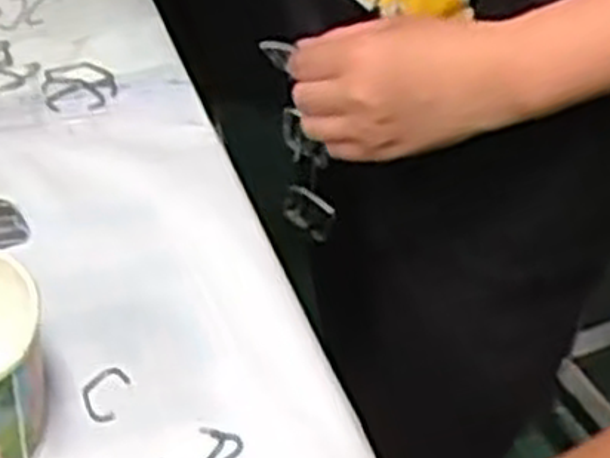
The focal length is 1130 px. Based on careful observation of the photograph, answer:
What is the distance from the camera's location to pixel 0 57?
70.0 cm

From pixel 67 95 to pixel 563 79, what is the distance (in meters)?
0.289

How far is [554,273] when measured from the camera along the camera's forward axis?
658mm

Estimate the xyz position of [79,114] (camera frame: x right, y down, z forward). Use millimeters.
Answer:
(-131, -66, 650)

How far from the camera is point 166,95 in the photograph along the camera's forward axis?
66.5 cm

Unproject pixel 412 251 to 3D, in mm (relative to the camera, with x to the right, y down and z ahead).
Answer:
(62, 13, 665)

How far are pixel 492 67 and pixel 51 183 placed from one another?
0.796 ft

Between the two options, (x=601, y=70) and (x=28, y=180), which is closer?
(x=601, y=70)

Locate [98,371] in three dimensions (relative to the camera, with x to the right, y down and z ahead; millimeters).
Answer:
(-93, 64, 506)

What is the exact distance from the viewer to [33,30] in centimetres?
72.6

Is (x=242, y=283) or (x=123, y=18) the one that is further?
(x=123, y=18)

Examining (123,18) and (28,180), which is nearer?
(28,180)

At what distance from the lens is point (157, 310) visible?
542 mm

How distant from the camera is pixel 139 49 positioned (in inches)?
27.53

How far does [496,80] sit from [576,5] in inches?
1.99

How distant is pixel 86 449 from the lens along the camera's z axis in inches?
18.61

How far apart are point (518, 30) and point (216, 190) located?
0.173 m

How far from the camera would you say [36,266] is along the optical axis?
21.91 inches

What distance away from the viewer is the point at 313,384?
504 mm

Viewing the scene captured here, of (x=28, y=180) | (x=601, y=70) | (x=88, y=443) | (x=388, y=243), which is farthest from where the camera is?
(x=388, y=243)

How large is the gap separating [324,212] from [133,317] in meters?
0.190

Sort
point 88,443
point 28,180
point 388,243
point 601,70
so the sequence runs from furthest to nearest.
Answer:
point 388,243 > point 28,180 > point 601,70 > point 88,443

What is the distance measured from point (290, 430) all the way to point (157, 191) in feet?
0.570
